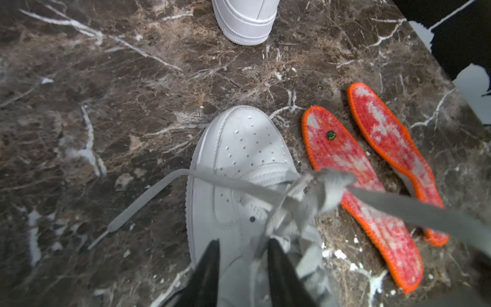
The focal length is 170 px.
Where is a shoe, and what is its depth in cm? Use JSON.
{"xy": [244, 18], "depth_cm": 20.8}
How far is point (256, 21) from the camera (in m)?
0.21
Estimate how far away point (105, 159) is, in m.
0.16
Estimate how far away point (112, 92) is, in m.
0.18
